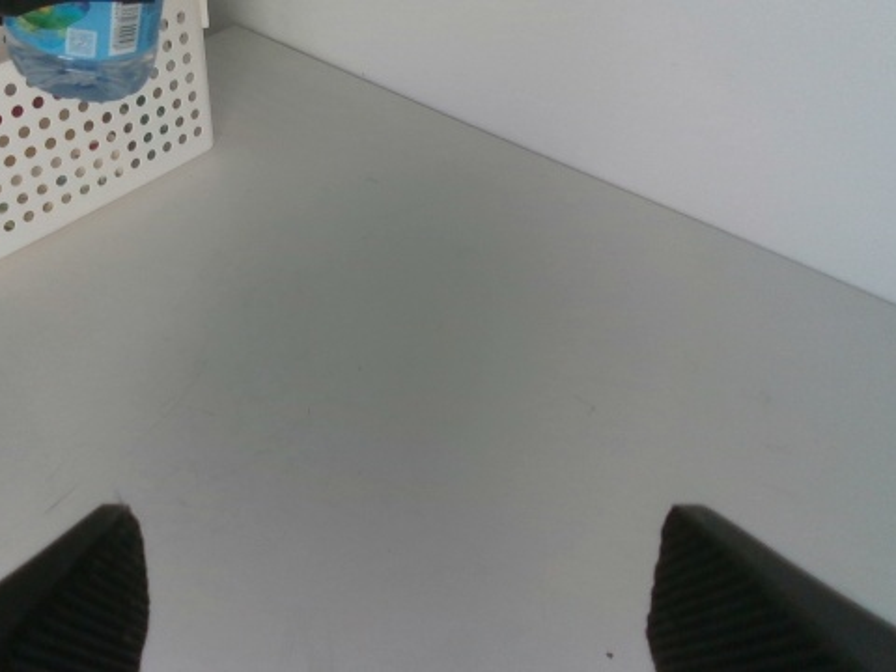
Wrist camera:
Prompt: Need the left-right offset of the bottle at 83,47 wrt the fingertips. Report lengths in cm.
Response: Maybe 12 cm to the left.

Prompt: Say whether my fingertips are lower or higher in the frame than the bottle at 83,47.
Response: In the frame, the fingertips appear lower than the bottle at 83,47.

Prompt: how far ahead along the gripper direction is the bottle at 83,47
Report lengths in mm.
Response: Roughly 250 mm.

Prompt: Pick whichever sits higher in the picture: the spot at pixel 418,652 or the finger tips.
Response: The finger tips are higher in the picture.

